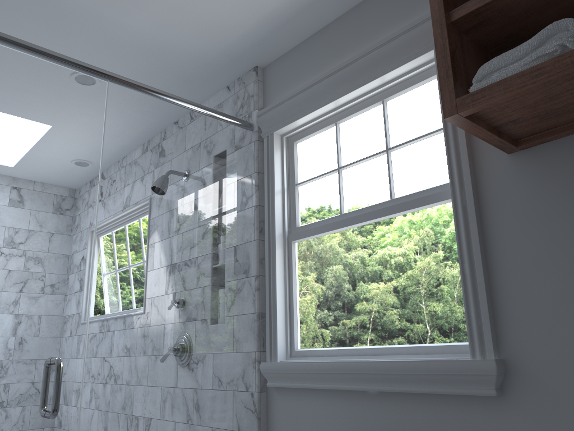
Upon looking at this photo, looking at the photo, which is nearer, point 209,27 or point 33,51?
point 33,51

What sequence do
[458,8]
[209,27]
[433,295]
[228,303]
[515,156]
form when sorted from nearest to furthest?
[458,8] → [515,156] → [209,27] → [228,303] → [433,295]

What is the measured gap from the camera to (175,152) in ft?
21.2

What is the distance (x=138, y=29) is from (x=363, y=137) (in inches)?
82.6

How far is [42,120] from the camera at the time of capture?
5867 millimetres

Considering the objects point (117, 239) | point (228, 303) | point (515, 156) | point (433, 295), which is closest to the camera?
point (515, 156)

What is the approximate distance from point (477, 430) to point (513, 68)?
3.20ft

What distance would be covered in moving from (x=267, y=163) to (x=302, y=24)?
2.06 feet

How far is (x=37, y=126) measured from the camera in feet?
20.1

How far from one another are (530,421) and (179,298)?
4.36m

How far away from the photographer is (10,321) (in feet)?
17.5

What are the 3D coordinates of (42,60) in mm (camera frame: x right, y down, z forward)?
(-2777, -1752, 5641)

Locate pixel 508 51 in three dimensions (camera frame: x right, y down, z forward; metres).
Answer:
(0.52, -0.38, 1.17)

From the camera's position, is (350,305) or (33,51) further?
(350,305)

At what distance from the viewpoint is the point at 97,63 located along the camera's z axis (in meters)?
2.43

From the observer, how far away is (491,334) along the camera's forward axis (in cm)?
139

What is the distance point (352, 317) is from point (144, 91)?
12576 millimetres

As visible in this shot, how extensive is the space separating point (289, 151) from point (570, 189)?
128cm

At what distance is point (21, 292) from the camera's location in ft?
18.3

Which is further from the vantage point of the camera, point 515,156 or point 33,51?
point 33,51

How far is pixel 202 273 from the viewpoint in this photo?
17.9ft

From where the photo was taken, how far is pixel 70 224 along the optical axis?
253 inches

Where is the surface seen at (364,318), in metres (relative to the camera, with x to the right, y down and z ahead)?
(2.14, 2.85, 13.80)
